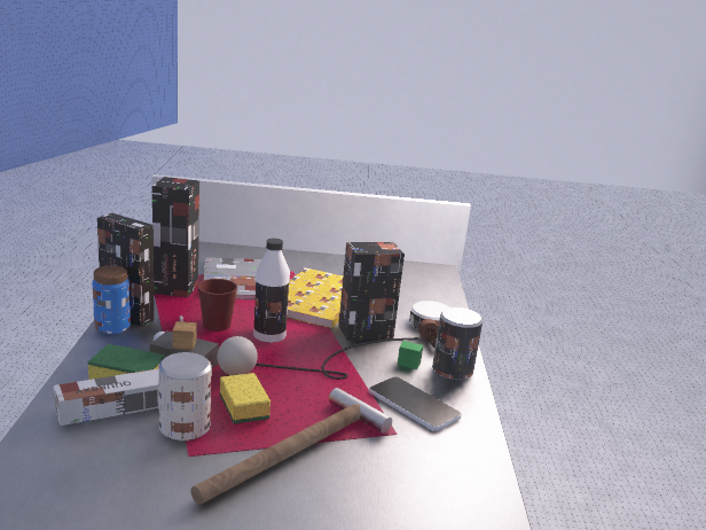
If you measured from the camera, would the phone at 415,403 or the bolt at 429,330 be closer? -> The phone
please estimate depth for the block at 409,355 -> 1.35 m
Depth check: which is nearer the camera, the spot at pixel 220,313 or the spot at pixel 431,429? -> The spot at pixel 431,429
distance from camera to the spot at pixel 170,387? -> 1.06 m
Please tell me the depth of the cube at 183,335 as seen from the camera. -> 1.25 m
